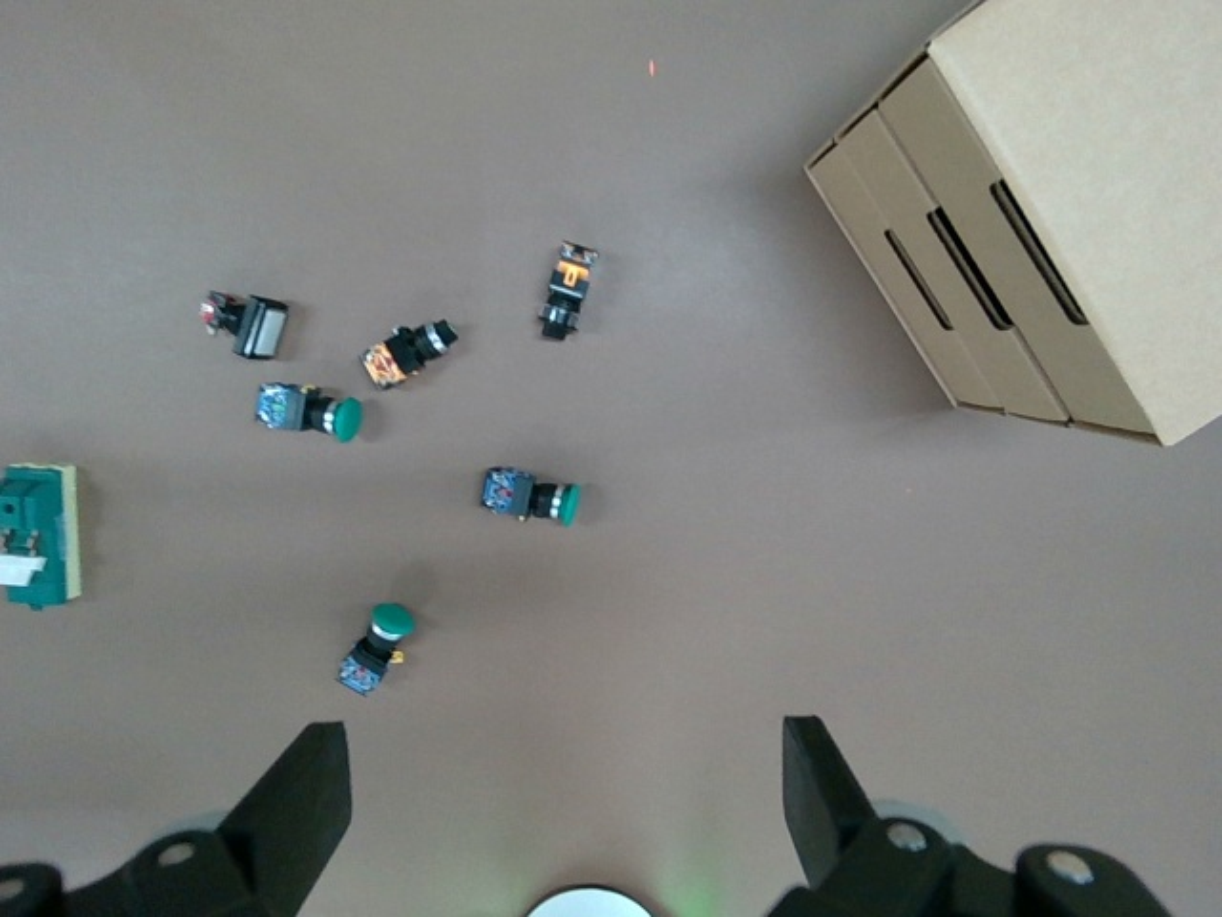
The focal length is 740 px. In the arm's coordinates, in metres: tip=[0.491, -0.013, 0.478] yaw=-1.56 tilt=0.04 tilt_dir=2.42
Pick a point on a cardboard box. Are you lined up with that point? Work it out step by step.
Cardboard box: pixel (1024, 191)
Spot straight below the gripper: (611, 449)
Error right in the picture ≈ 0.215 m
Error up in the picture ≈ 0.161 m
Picture right, in the arm's axes = (cos(yaw), sin(yaw)) = (cos(-1.56), sin(-1.56)) = (0.011, -1.000)
Picture up, in the arm's axes = (-sin(yaw), cos(yaw)) = (1.000, 0.011)
Move = error right × picture right + error up × picture up = 0.215 × (0.011, -1.000) + 0.161 × (1.000, 0.011) = (0.163, -0.213) m
New position = tip + move = (0.491, -0.013) + (0.163, -0.213) = (0.654, -0.226) m
Length of the move = √(0.163² + (-0.213)²) = 0.268 m
Lined up (within 0.02 m)? 0.268 ≥ 0.02, so no
